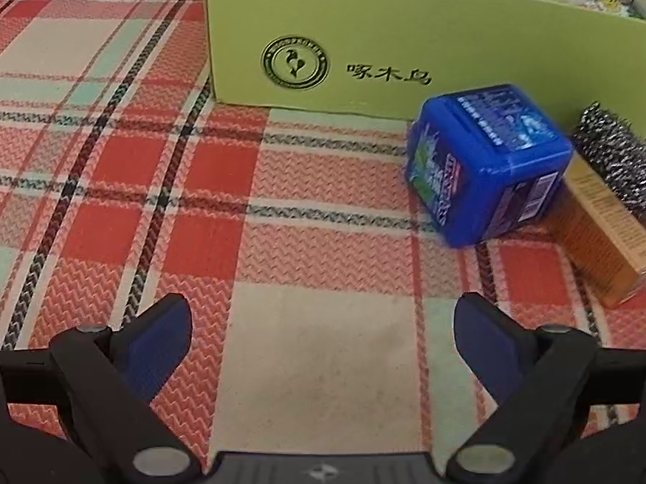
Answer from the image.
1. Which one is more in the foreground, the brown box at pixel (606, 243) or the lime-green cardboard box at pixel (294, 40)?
brown box
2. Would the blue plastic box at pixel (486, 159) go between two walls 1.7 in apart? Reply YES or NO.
NO
